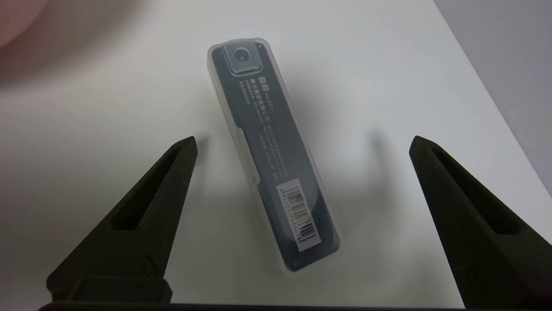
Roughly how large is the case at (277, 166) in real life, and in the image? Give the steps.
True size ≈ 13.0 cm
Edges: (230, 40), (314, 262)
Size in the image = √((314 - 230)² + (262 - 40)²) = 237 px
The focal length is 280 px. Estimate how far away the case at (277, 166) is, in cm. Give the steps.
Depth = focal length × true size / size in the image = 280 × 13.0 / 237 = 15.4 cm
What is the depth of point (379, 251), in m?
0.18
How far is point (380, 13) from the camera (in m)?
0.23
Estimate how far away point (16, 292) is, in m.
0.12
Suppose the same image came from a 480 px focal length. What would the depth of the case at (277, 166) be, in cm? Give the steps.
Depth = focal length × true size / size in the image = 480 × 13.0 / 237 = 26.3 cm
